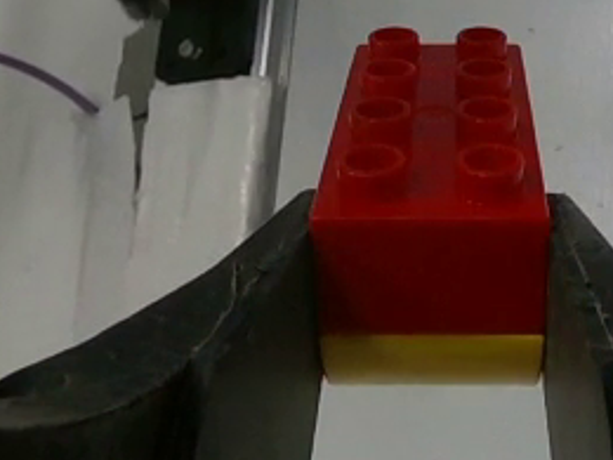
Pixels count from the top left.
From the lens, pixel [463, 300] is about 12.5 centimeters away.
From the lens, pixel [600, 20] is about 40.4 centimeters away.
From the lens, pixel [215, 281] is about 11.0 centimeters away.
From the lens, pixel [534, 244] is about 11.8 centimeters away.
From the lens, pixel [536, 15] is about 42.5 centimeters away.
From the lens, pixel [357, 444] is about 44.7 centimeters away.
